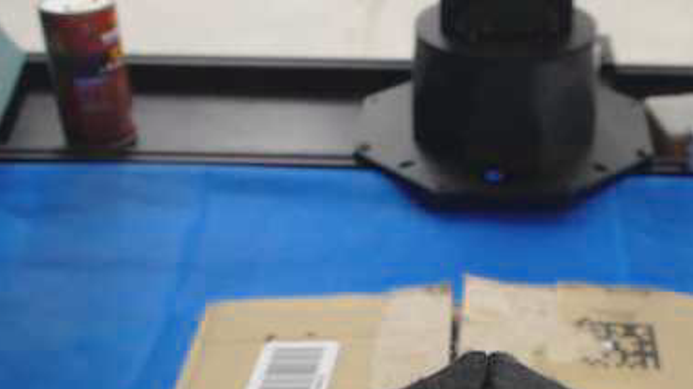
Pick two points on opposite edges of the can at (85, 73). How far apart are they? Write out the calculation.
True size: about 5.2 cm
Edge pixels: (51, 79), (125, 66)
Size in pixels = sqrt((125 - 51)^2 + (79 - 66)^2) = 75 px
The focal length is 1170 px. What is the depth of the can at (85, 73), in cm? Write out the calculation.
Distance = focal length * true size / size in pixels = 1170 * 5.2 / 75 = 81.1 cm
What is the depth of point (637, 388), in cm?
42.9
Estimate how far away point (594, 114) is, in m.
0.802
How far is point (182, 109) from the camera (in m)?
0.899
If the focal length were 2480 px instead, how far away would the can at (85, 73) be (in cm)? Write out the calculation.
Distance = focal length * true size / size in pixels = 2480 * 5.2 / 75 = 171.9 cm
